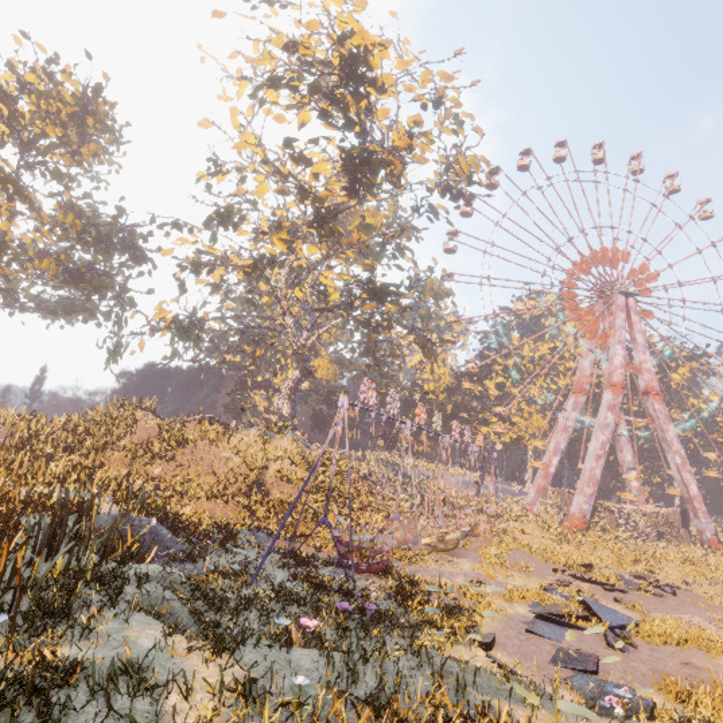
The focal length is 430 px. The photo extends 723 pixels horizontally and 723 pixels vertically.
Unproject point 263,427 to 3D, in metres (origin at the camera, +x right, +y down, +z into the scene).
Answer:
(-7.15, 4.66, 31.26)

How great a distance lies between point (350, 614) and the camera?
38.0 ft

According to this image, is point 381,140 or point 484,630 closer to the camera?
point 484,630

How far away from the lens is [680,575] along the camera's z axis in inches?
1068

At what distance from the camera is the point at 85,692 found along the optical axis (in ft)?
16.4

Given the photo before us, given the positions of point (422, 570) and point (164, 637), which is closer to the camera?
point (164, 637)

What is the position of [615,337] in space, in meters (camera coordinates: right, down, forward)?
(28.34, -2.88, 48.76)

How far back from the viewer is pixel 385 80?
884 inches

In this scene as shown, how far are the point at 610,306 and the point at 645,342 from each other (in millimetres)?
5725

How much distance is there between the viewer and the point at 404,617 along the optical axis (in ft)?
39.0

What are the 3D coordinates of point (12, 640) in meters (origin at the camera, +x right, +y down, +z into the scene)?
(-4.58, 3.63, 5.74)

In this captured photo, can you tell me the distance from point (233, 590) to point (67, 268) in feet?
121

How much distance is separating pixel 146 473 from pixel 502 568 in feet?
61.5

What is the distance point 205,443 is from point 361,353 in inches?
912

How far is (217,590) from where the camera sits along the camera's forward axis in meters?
11.2

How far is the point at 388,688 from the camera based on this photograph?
19.0 ft

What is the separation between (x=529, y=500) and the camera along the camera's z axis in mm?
50324

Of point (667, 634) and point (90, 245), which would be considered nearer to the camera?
point (667, 634)

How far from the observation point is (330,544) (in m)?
20.1

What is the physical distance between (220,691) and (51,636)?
2.60m

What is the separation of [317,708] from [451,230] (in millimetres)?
50001

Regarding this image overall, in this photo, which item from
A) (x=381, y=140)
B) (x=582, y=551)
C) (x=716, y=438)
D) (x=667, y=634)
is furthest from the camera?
(x=716, y=438)

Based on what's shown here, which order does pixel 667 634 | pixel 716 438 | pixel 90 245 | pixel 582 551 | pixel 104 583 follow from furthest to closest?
pixel 716 438 → pixel 90 245 → pixel 582 551 → pixel 667 634 → pixel 104 583
